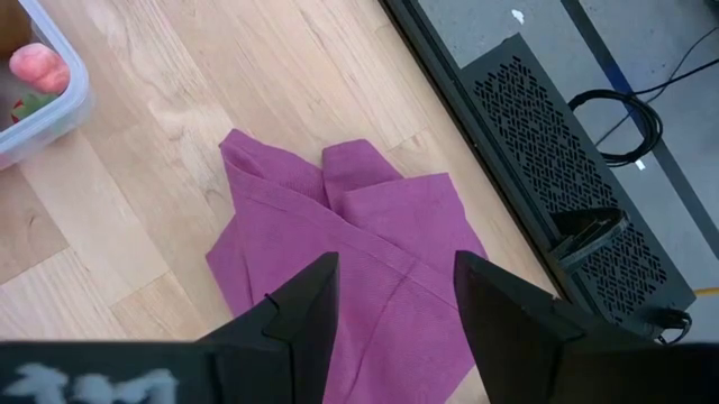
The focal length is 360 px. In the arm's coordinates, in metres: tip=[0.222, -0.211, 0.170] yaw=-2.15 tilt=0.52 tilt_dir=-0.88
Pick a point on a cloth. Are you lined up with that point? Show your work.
Cloth: pixel (360, 241)
Where the gripper would land: (336, 259)
Offset right in the image ≈ 0.013 m
Offset up in the image ≈ 0.012 m
Image right, in the arm's axes = (cos(yaw), sin(yaw)) = (cos(-2.15), sin(-2.15)) = (-0.547, -0.837)
Image up, in the arm's axes = (-sin(yaw), cos(yaw)) = (0.837, -0.547)
Move = offset right * image right + offset up * image up = 0.013 * (-0.547, -0.837) + 0.012 * (0.837, -0.547) = (0.003, -0.017) m
Target = tip + move = (0.222, -0.211) + (0.003, -0.017) = (0.225, -0.228) m
Distance to move = sqrt(0.003^2 + (-0.017)^2) = 0.017 m
Lined up (within 0.02 m)? 0.017 < 0.02, so yes
